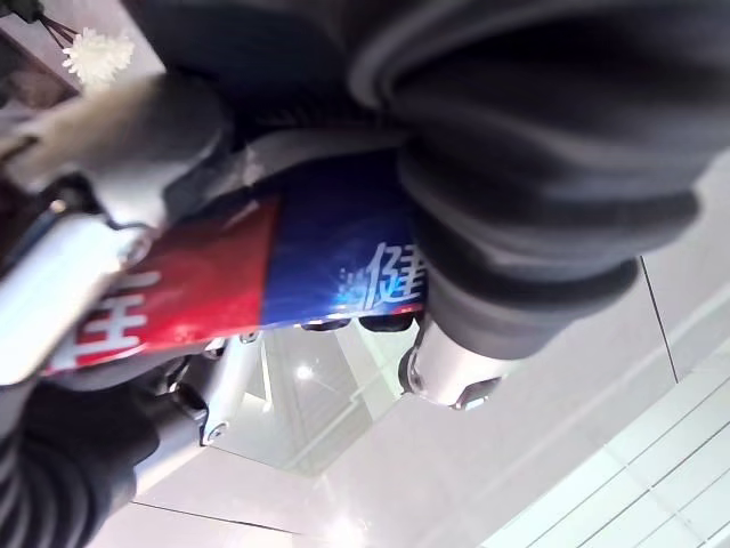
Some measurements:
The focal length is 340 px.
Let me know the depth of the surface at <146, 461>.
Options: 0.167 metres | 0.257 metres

0.167 metres

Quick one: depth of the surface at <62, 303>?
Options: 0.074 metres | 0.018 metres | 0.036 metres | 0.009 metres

0.074 metres

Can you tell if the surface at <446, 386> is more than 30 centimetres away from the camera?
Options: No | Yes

No

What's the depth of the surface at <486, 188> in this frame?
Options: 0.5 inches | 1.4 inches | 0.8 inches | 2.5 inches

2.5 inches

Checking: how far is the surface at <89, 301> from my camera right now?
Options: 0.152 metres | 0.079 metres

0.079 metres

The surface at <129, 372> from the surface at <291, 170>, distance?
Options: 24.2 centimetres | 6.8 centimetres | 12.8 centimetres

6.8 centimetres

